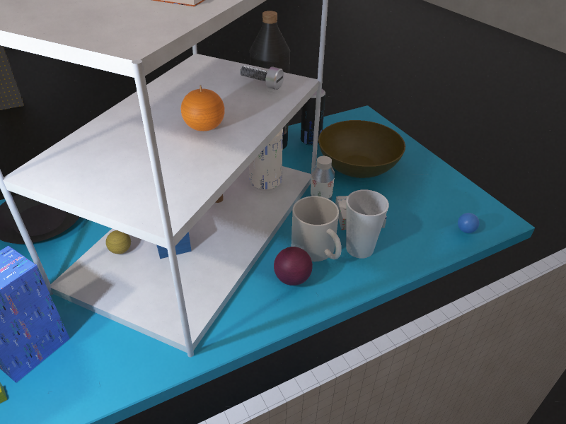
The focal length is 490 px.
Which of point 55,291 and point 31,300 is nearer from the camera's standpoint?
point 31,300

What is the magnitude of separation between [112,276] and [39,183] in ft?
0.752

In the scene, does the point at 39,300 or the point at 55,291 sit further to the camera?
the point at 55,291

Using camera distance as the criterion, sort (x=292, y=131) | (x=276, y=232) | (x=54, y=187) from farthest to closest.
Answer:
(x=292, y=131) > (x=276, y=232) > (x=54, y=187)

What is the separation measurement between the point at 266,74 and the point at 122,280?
44.4 centimetres

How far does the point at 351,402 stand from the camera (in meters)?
0.566

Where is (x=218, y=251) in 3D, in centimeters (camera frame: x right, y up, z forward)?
(-11.6, -7.1, 88.3)

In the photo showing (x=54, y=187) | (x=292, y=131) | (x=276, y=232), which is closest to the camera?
(x=54, y=187)

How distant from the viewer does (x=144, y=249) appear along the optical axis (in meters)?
0.882

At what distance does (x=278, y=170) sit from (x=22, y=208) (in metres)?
0.522

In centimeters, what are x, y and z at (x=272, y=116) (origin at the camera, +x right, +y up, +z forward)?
(-1.7, 16.1, 81.6)

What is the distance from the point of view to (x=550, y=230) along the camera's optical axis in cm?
187.8

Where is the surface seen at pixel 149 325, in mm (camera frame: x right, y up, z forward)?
(-208, -177, 756)

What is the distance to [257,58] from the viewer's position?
102.2 cm

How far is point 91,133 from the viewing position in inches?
30.04

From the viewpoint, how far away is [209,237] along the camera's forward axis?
91.1 centimetres

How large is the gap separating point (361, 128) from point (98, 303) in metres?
0.706

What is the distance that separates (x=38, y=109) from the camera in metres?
2.537

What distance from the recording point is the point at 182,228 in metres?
0.603

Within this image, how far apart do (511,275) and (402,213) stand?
1.282 feet

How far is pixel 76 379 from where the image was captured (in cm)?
70.1

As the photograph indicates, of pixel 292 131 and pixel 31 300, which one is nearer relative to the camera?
pixel 31 300

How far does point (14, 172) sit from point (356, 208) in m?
0.556
